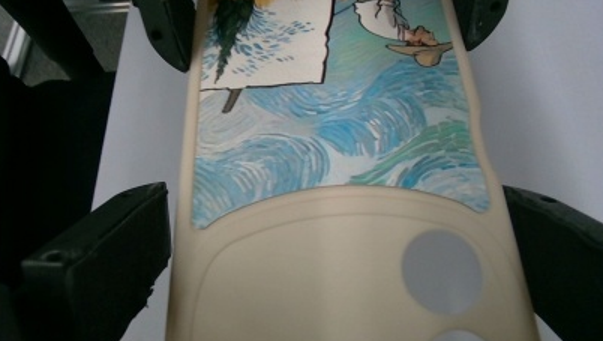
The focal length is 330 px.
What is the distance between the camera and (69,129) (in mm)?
271

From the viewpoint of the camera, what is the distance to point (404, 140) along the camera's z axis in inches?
3.13

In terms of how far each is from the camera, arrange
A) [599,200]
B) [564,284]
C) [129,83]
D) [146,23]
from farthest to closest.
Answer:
[129,83] → [599,200] → [146,23] → [564,284]

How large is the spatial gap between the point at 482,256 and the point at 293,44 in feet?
0.231

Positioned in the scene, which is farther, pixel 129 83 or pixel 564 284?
pixel 129 83

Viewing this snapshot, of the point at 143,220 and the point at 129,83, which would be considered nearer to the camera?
the point at 143,220

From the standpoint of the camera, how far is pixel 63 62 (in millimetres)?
434

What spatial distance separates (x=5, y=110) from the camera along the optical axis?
0.242m

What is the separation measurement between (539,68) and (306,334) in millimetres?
228

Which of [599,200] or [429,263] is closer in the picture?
[429,263]

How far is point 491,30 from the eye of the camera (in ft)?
0.298

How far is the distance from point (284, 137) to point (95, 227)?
45 mm

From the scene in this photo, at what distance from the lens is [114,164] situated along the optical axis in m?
0.200

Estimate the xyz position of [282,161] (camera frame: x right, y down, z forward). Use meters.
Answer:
(-0.005, -0.002, 0.079)

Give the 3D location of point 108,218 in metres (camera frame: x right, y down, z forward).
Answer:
(-0.041, 0.010, 0.067)

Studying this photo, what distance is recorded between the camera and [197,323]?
0.234 ft

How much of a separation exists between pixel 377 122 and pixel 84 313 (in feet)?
0.235

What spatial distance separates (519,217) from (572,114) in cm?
17.1

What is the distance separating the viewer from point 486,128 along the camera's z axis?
0.196 m

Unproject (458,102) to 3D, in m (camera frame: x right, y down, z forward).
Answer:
(0.040, -0.017, 0.083)

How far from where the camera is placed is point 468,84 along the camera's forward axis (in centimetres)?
8.5

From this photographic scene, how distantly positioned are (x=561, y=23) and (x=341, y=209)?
245 mm

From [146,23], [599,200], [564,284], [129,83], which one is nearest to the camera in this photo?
[564,284]
